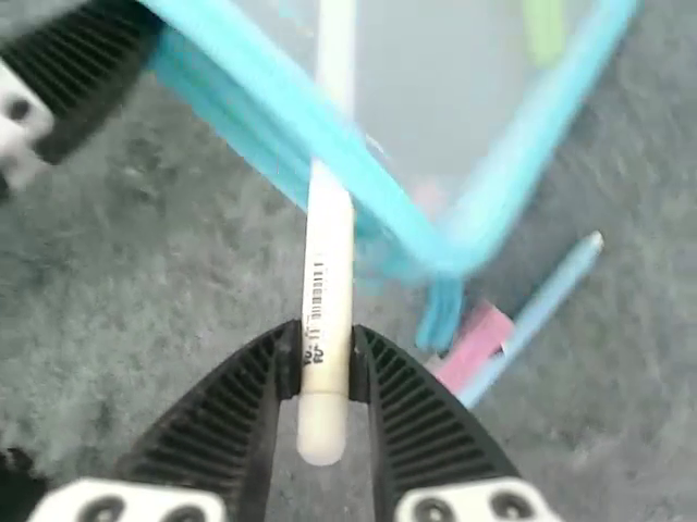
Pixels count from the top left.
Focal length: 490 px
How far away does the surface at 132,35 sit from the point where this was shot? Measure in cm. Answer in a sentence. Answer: The camera is 13.3 centimetres from the surface at 132,35.
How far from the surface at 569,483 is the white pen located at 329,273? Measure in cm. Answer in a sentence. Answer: My estimate is 21.7 centimetres.
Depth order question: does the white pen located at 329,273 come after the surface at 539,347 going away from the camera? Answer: No
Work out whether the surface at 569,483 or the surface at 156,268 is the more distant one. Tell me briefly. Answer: Looks like the surface at 569,483.
